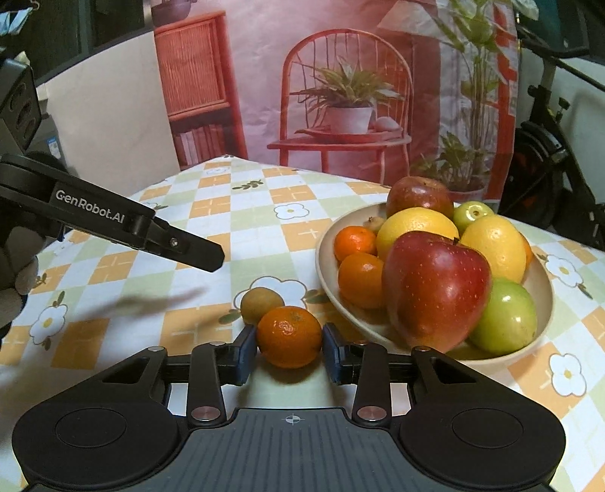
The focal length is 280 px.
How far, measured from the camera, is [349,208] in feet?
1.063

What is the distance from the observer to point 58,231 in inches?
4.72

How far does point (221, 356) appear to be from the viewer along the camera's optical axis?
9.9 centimetres

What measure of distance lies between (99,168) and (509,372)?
4.654ft

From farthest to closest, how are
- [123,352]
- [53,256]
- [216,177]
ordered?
[216,177], [53,256], [123,352]

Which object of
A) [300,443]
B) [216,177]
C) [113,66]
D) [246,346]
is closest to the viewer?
[300,443]

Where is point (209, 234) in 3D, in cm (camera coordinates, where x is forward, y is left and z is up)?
(30.3, 8.8, 3.3)

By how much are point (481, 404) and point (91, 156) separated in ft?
4.607

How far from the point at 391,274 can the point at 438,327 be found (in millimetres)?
36

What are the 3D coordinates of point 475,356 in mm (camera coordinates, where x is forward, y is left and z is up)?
(136, -112, -55)

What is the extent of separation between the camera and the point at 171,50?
567mm

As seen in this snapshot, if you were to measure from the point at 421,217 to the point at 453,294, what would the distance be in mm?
90

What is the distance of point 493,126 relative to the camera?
2.484 ft

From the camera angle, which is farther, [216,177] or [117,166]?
[117,166]

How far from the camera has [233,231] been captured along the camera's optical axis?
0.303 m

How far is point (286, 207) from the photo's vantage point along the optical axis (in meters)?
0.341

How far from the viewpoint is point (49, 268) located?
28.7 cm

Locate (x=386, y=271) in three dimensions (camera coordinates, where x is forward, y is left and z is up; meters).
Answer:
(0.139, -0.050, -0.004)

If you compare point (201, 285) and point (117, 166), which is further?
point (117, 166)

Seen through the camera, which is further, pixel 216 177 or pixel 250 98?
pixel 250 98

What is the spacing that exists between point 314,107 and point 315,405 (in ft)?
2.604

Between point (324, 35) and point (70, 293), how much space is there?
83.0 cm

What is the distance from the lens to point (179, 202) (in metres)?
0.394
